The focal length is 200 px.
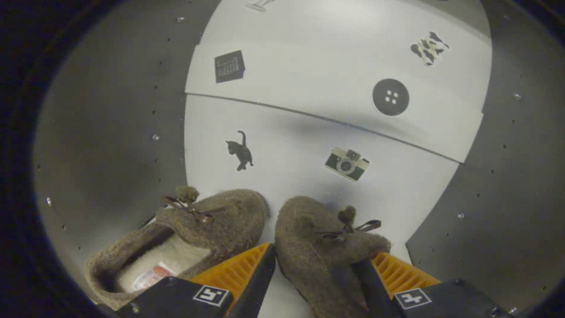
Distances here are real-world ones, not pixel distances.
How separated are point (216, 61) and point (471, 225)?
0.342 meters

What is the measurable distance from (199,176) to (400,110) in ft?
0.897

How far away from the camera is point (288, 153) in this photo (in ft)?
0.712

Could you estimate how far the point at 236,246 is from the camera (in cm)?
15.2

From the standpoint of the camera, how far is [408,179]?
18.9 cm

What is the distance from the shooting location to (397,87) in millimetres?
159

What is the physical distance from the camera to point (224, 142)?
0.234 metres

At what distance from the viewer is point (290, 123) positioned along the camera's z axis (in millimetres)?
204

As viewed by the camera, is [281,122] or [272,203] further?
[272,203]

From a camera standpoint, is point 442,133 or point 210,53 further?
point 210,53

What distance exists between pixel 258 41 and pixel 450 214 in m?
0.309

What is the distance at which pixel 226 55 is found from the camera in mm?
189

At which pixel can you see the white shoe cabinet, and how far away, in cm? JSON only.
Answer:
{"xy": [339, 72], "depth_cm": 17.1}

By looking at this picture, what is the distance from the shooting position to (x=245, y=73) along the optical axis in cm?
19.3

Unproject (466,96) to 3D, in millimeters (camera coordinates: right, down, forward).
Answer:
(196, -89, 133)

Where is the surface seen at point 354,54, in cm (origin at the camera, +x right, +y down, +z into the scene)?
(6.5, -12.2, 16.0)

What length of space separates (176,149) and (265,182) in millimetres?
133
